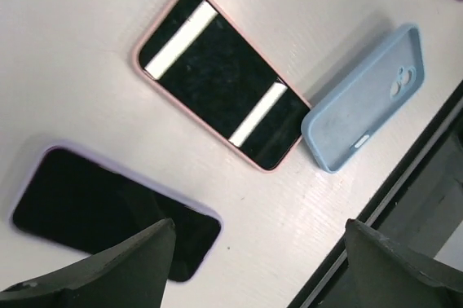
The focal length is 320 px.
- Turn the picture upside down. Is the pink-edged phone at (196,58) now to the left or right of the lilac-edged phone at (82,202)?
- Left.
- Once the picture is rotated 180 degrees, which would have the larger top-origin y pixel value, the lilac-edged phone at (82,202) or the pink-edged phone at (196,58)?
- The pink-edged phone.
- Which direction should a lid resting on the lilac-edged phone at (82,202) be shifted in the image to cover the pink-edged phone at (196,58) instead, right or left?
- Right.
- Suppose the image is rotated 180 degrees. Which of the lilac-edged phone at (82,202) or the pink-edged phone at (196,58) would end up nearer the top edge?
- The lilac-edged phone.
